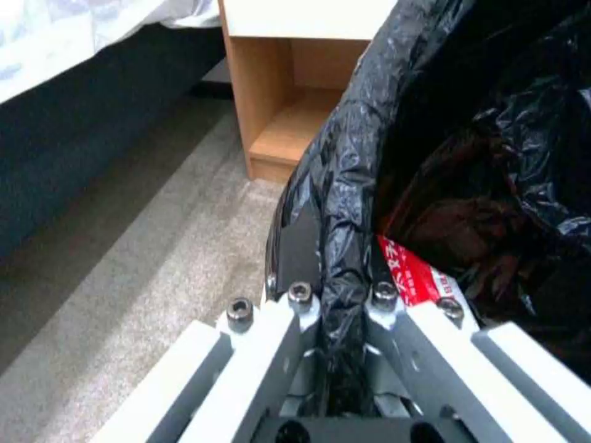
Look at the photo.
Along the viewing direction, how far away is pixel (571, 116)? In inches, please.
6.6 inches
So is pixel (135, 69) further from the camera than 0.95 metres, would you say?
No
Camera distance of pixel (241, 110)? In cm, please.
69.6 centimetres
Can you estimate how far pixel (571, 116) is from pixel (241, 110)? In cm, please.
61.6 centimetres
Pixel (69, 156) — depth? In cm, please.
49.7 centimetres
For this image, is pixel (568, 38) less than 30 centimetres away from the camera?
Yes
